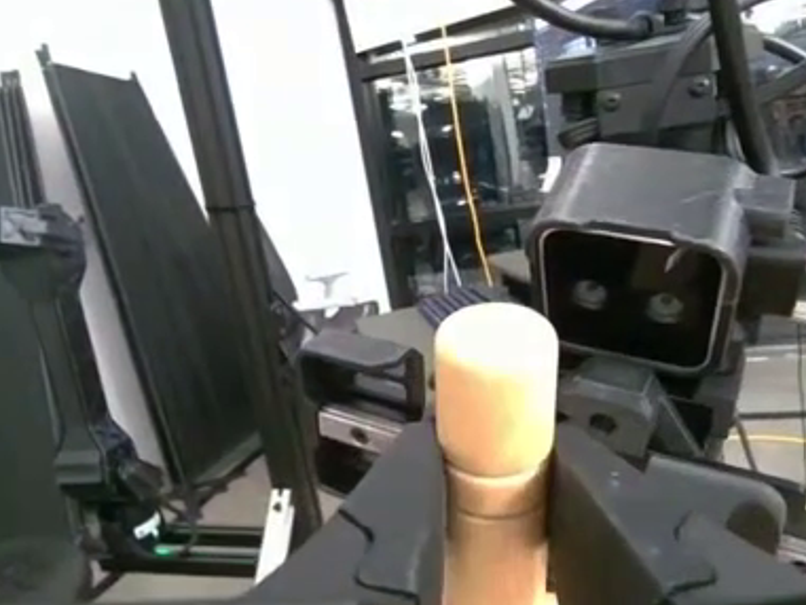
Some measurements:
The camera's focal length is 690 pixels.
The sideways and vertical offset from the gripper's axis to the wooden handle is 2 millimetres left and 21 millimetres up.
